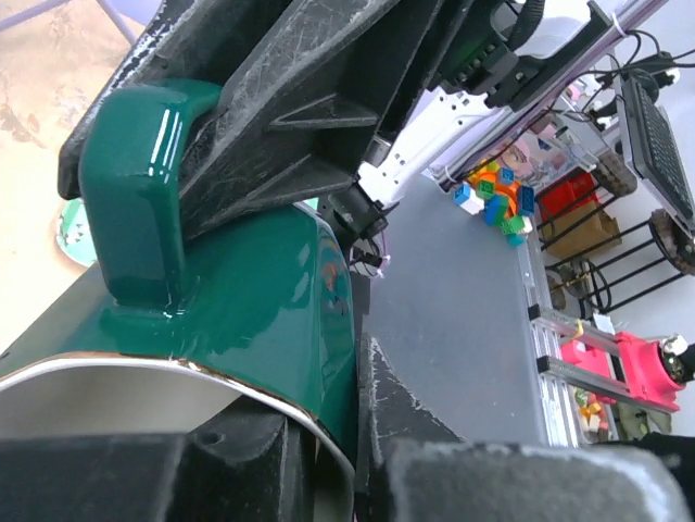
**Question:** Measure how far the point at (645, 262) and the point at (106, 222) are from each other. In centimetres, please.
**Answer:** 269.3 centimeters

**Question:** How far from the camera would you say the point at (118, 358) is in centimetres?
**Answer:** 8.2 centimeters

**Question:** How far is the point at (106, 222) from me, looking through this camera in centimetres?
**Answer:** 8.3 centimeters

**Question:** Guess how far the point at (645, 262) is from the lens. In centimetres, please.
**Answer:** 228.7 centimeters

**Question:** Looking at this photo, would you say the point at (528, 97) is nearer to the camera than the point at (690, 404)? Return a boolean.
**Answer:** True

